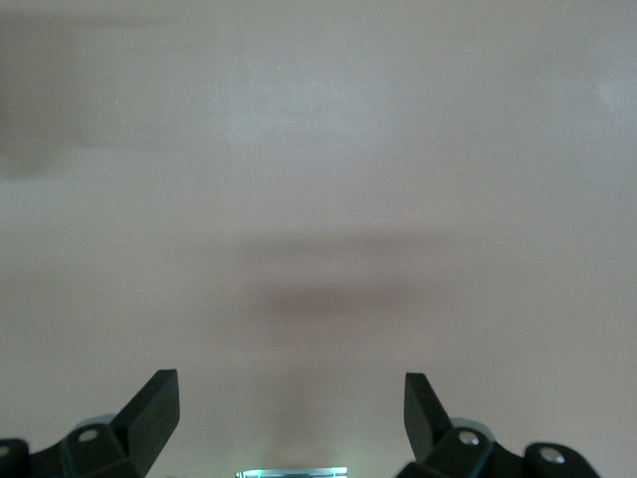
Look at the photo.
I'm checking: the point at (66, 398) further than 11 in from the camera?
Yes
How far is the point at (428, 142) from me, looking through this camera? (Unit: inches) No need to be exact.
22 in
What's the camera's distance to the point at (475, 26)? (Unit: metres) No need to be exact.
0.54 m
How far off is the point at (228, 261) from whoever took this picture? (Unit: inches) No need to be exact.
24 in
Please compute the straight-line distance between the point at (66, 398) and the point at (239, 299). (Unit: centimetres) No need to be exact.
34 cm
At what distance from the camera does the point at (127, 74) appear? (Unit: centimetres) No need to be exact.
54 cm
